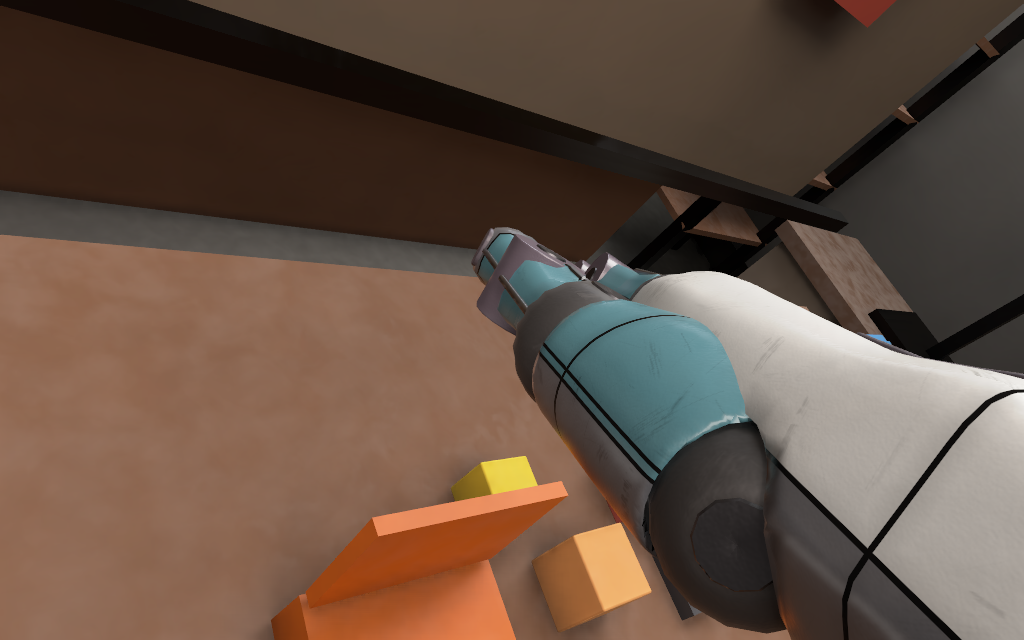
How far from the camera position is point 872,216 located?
2.64 m

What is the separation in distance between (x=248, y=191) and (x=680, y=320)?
1.71 metres

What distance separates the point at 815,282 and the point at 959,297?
0.82m

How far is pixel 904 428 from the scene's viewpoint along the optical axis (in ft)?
0.25

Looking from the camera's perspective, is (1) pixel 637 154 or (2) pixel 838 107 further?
(2) pixel 838 107

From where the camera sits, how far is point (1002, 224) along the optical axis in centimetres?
231.5

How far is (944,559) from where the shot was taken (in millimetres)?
65

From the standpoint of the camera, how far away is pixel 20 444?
0.40 metres

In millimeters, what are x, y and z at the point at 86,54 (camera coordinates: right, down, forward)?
(-793, -495, 1226)

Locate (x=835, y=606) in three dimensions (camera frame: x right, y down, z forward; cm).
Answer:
(3.5, 3.1, 7.2)

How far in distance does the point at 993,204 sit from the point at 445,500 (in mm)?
2577

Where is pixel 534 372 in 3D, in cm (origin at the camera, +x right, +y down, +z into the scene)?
(0.5, 1.1, 13.5)

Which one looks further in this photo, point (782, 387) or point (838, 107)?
point (838, 107)

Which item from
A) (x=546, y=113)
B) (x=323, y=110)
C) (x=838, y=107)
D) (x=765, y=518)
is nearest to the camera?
(x=765, y=518)

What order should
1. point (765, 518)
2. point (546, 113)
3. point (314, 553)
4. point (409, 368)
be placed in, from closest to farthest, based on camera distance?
point (765, 518)
point (314, 553)
point (409, 368)
point (546, 113)

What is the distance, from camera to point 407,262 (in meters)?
2.01

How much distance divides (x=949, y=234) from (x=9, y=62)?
9.261 ft

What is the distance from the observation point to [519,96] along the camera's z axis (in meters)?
0.81

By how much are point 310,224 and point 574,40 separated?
1247mm

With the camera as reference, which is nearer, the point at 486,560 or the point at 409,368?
the point at 486,560

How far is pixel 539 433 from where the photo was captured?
65.6 cm

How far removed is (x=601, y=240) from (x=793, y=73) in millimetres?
1536

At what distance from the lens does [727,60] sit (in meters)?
0.90
